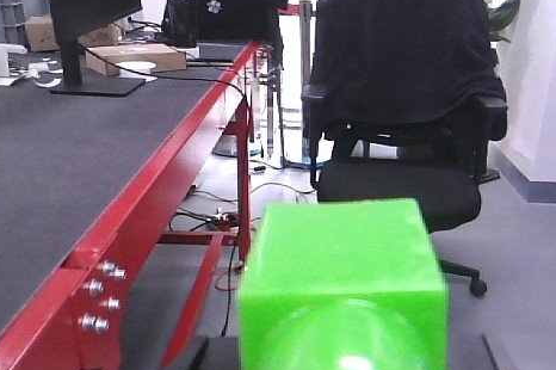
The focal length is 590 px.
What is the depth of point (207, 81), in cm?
158.0
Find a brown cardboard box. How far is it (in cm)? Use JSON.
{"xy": [170, 60], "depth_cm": 165.0}
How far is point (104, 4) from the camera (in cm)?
144.0
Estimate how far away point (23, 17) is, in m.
1.89
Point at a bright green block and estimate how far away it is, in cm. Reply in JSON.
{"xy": [341, 297], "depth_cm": 8.7}
